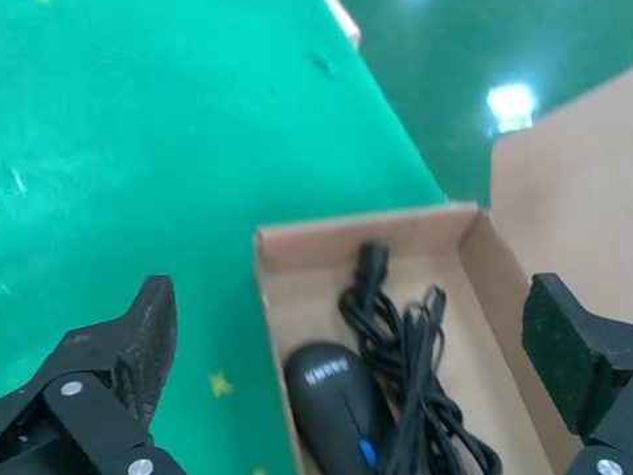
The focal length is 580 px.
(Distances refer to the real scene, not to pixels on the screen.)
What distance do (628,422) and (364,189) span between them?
432mm

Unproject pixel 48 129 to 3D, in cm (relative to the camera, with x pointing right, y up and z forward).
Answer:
(-23.5, 9.5, 50.8)

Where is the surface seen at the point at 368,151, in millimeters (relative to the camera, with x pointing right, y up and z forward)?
(48, 80, 544)

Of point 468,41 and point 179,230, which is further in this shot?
point 468,41

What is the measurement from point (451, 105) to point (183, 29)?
101.6cm

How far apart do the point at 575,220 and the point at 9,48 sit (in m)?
0.532

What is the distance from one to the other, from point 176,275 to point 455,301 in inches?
8.56

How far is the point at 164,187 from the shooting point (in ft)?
1.597

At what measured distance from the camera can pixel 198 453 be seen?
0.362 meters

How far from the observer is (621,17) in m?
1.899

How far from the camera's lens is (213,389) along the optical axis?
15.38 inches

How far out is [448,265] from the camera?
469 millimetres

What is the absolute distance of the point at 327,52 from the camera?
2.019 feet

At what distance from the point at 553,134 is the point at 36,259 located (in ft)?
1.251

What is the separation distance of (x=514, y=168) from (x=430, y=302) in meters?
0.117

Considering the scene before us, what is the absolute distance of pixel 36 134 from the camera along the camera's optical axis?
1.652 ft

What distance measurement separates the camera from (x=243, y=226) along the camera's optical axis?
0.475m

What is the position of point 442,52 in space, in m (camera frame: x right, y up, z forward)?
(0.347, 0.510, 1.619)

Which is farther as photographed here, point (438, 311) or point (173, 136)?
point (173, 136)

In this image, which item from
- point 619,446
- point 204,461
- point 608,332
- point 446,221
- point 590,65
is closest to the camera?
point 619,446

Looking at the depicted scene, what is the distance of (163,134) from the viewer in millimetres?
522

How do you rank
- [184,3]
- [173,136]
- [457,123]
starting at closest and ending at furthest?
[173,136]
[184,3]
[457,123]

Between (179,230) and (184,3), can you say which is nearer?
(179,230)
